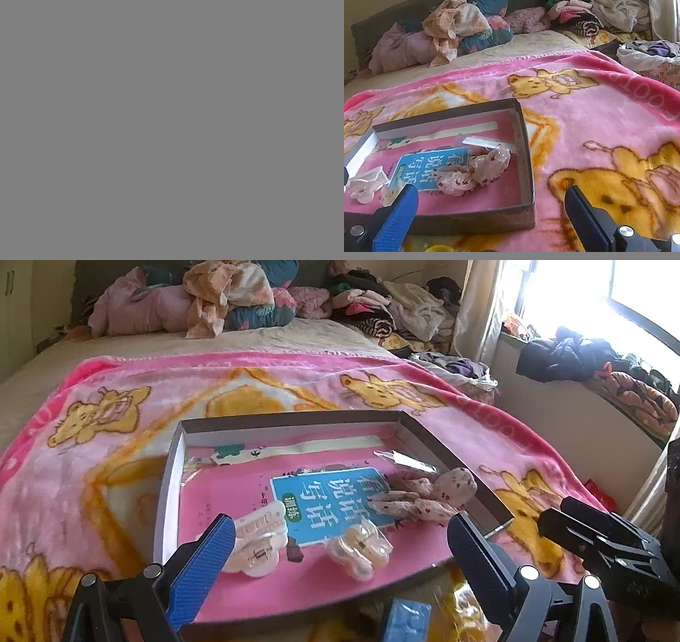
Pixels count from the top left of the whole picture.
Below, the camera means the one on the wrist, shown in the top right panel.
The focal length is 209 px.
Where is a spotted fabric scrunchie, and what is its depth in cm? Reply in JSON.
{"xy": [480, 171], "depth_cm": 21.4}
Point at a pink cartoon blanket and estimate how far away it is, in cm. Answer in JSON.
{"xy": [629, 147], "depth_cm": 23.4}
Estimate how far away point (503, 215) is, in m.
0.167
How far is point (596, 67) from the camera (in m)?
0.505
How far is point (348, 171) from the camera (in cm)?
29.7
